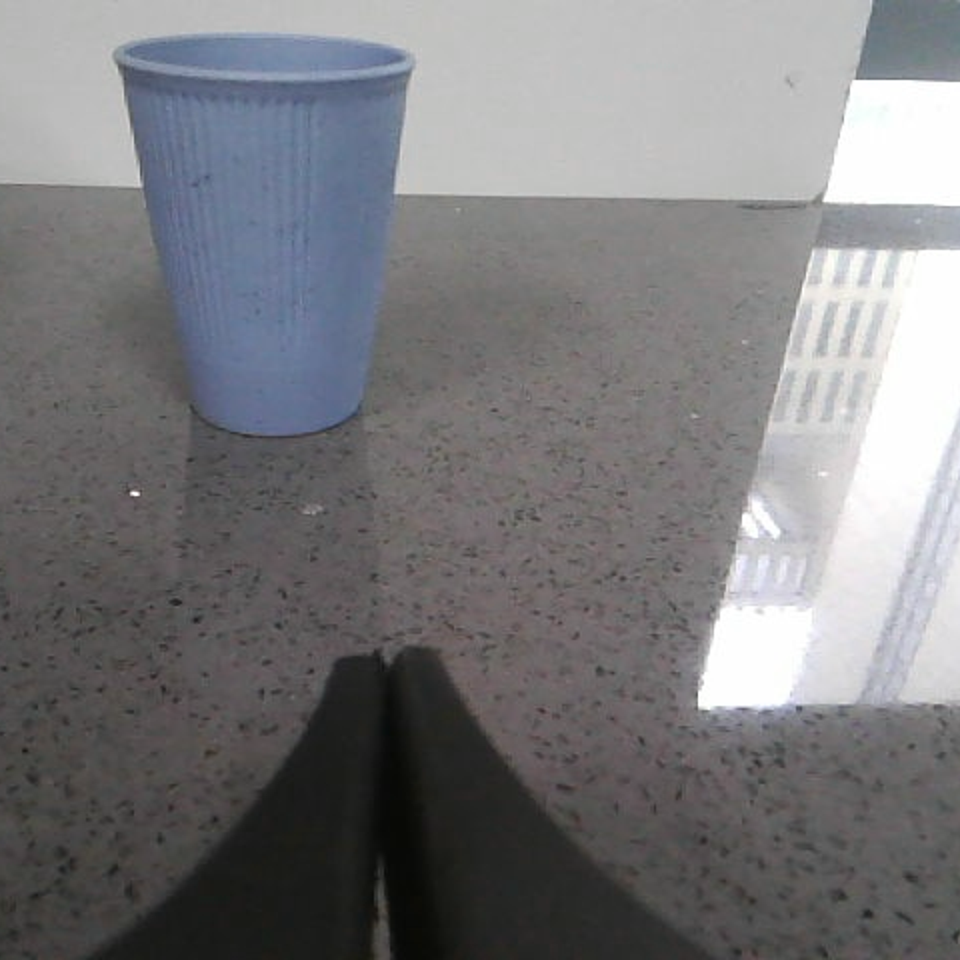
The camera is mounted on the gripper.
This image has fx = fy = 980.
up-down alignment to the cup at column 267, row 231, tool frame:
up 3.5 centimetres
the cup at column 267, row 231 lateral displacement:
left 3.5 centimetres
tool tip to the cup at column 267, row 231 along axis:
16.9 centimetres
